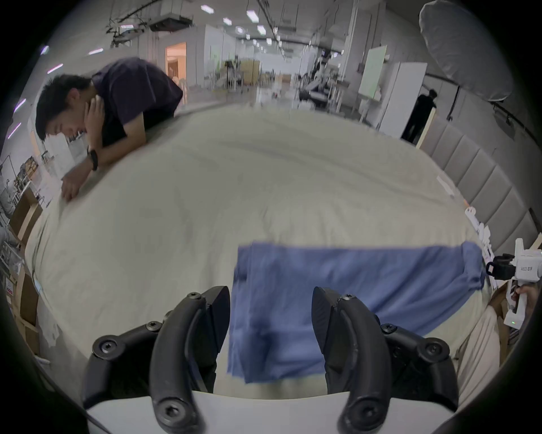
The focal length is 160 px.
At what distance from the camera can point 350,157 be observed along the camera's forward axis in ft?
1.36

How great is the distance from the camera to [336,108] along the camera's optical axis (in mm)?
3203

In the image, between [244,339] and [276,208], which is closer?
[244,339]

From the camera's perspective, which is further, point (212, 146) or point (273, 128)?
point (273, 128)

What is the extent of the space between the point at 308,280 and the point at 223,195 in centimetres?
18.2

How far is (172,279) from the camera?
158 millimetres

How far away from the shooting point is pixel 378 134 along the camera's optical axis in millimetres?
746

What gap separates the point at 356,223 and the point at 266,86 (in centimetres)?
677.5

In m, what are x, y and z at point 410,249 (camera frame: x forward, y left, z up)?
(0.218, -0.256, -0.057)

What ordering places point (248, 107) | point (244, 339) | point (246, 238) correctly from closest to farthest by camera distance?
point (244, 339) < point (246, 238) < point (248, 107)

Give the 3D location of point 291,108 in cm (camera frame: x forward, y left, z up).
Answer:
(76.7, -11.5, 61.7)

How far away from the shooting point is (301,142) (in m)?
0.43

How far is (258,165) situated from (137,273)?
0.945ft

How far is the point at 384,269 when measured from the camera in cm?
18.8

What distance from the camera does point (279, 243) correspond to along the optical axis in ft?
0.69

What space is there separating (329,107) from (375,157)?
3.94 m

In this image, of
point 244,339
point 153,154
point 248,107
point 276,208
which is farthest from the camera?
point 248,107

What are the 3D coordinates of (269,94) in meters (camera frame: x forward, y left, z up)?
(3.792, 0.040, 3.577)

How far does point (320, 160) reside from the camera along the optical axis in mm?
370

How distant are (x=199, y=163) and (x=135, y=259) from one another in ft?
0.76

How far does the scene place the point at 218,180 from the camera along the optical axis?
0.28m

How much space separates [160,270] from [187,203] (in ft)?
0.38

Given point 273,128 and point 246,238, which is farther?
point 273,128
